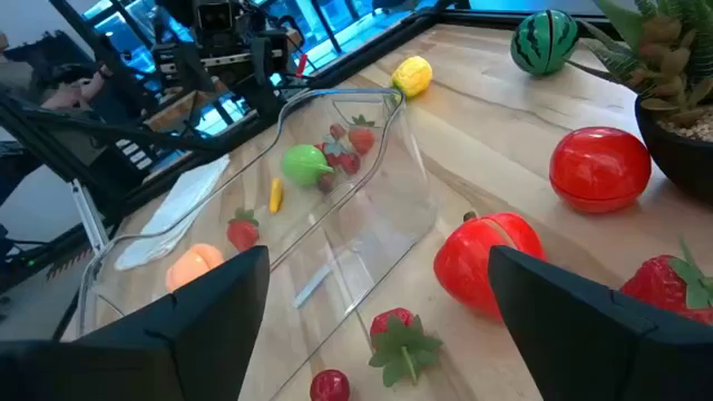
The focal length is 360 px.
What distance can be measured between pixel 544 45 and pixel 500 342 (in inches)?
12.03

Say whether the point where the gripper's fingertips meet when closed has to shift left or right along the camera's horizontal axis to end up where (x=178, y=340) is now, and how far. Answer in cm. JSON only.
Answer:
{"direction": "left", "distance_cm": 3.9}

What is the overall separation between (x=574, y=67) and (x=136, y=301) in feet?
1.827

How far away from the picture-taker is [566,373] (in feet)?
0.248

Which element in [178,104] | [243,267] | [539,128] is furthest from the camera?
[178,104]

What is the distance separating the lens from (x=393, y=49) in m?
0.710

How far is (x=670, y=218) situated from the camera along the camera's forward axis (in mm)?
211

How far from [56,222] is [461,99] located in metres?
0.891

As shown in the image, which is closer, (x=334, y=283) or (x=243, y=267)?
(x=243, y=267)

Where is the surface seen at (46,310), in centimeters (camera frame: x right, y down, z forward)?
(-48.4, 17.3, 56.2)

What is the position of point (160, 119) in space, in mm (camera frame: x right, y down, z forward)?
(-811, -336, 1505)

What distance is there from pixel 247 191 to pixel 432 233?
320 millimetres

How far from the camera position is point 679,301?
0.157 metres

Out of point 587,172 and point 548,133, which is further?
point 548,133

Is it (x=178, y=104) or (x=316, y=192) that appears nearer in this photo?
(x=316, y=192)

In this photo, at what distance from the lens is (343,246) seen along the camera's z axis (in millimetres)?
330

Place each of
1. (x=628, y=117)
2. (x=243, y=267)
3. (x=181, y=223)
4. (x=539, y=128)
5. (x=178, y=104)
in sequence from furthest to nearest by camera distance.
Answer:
(x=178, y=104) → (x=181, y=223) → (x=539, y=128) → (x=628, y=117) → (x=243, y=267)

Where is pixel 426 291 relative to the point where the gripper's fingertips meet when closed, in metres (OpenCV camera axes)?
(0.039, 0.045, 0.144)

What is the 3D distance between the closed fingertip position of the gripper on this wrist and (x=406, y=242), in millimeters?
193

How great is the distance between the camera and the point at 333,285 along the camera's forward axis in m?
0.299

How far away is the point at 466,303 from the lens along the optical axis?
208 mm

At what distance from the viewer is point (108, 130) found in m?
0.636

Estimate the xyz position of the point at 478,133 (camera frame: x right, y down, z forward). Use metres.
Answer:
(0.125, -0.068, 0.367)

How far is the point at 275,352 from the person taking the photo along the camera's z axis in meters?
0.274

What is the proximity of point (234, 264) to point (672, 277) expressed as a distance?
0.189m

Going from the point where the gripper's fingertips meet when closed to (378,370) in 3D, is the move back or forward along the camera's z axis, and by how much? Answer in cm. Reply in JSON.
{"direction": "forward", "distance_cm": 11.6}

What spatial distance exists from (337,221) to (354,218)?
1.9 centimetres
